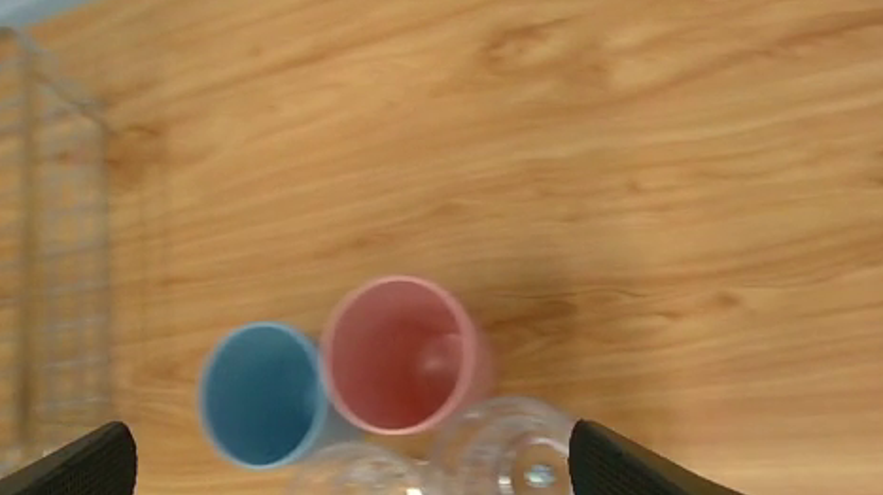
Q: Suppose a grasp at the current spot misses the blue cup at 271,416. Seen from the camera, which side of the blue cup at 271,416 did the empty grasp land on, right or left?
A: right
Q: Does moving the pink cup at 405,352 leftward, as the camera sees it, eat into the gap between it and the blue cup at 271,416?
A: yes
